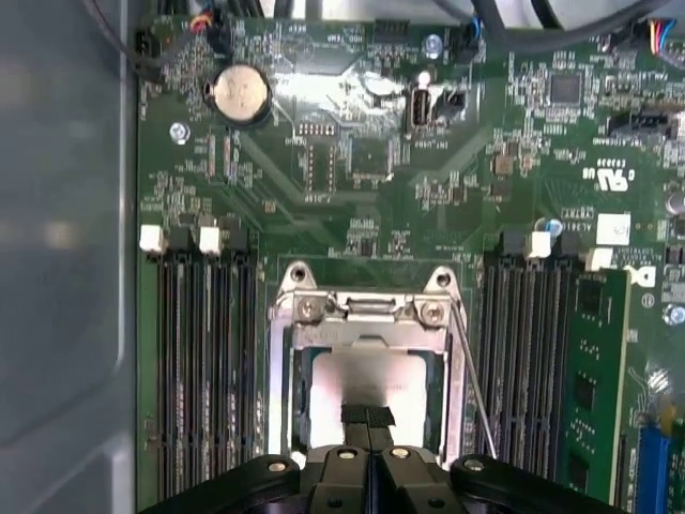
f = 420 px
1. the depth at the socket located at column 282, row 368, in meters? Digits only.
0.165
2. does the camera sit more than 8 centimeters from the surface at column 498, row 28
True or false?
True
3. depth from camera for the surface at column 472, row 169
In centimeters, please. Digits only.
16.4
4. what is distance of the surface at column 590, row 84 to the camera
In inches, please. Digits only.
6.4
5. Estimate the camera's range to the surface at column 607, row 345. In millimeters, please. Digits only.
141
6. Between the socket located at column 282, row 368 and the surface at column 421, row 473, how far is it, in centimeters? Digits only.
7.6
